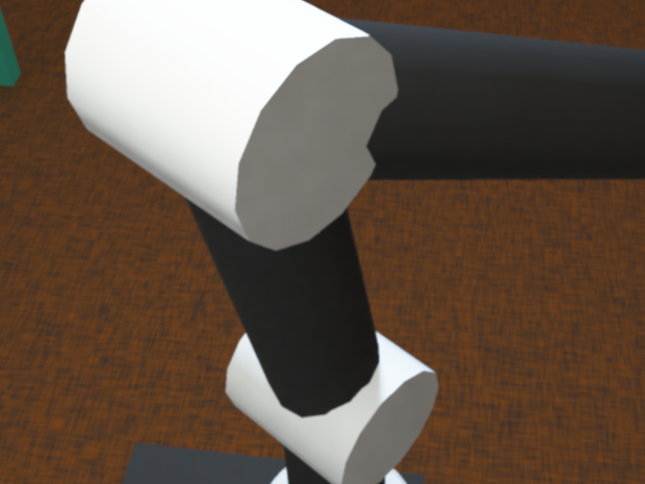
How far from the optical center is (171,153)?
362 mm

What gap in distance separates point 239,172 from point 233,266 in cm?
11.0

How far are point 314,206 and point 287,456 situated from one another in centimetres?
29.3

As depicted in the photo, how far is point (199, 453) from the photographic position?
31.83 inches

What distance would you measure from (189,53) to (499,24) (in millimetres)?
2277

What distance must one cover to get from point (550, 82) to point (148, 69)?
185 millimetres

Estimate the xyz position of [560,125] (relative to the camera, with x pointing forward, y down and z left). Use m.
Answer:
(0.443, -0.054, -0.109)

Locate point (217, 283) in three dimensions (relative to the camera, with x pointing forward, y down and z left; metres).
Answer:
(1.936, 0.082, 0.207)

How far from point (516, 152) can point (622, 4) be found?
231.4cm

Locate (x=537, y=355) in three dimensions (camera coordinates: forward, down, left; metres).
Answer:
(1.789, 0.210, -0.398)

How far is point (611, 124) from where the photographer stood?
46.0 centimetres

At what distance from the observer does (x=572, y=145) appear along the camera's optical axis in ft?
1.488

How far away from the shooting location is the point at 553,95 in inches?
17.28

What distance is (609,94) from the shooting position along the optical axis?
0.457 meters

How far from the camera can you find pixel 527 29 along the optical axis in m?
2.494

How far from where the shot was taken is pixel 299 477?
63.6cm

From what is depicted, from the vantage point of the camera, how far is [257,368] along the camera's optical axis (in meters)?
0.585
